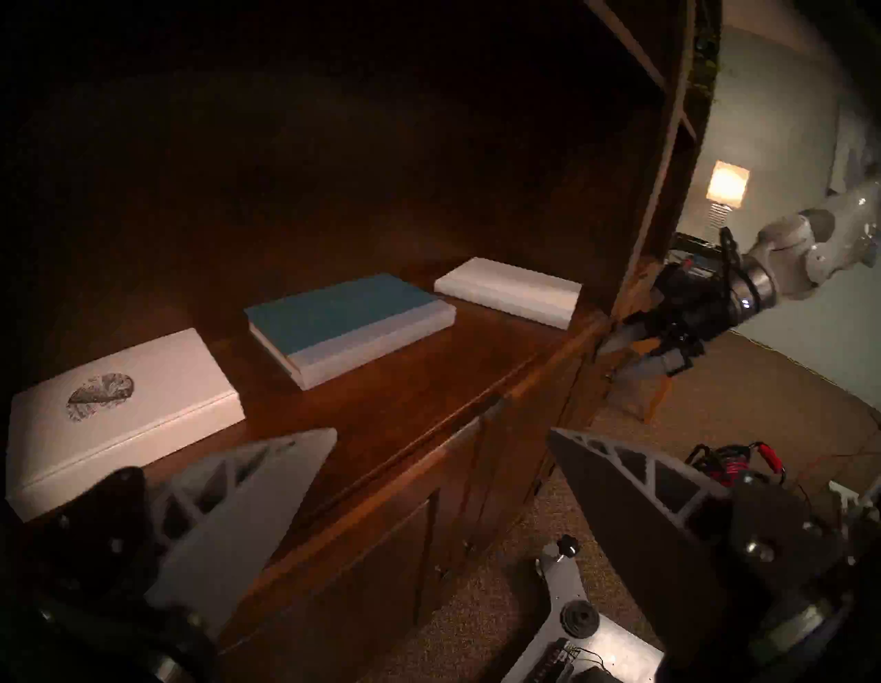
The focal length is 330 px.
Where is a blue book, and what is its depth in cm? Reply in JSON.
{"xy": [322, 333], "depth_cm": 39.1}
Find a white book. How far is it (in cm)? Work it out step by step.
Position in the image: (497, 285)
Endpoints: (450, 271), (574, 307)
Apparent size = sqrt((574 - 450)^2 + (307 - 271)^2) = 129 px
Actual size: about 23.6 cm
Depth = focal length * actual size / apparent size = 330 * 23.6 / 129 = 60.4 cm
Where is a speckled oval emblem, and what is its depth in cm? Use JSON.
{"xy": [111, 387], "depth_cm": 26.8}
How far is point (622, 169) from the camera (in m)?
0.539
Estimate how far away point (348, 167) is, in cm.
43.7
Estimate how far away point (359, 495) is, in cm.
26.2
